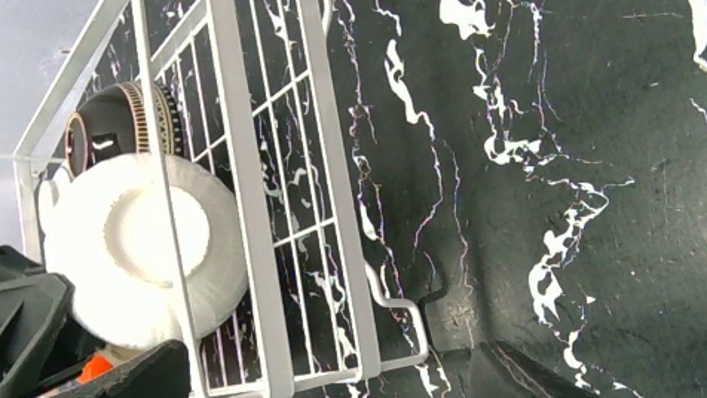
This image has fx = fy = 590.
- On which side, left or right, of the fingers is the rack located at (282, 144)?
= left
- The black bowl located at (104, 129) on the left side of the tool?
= yes
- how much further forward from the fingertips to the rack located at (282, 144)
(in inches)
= 10.2
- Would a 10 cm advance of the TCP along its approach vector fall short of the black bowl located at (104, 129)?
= yes
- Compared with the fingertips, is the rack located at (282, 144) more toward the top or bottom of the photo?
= top
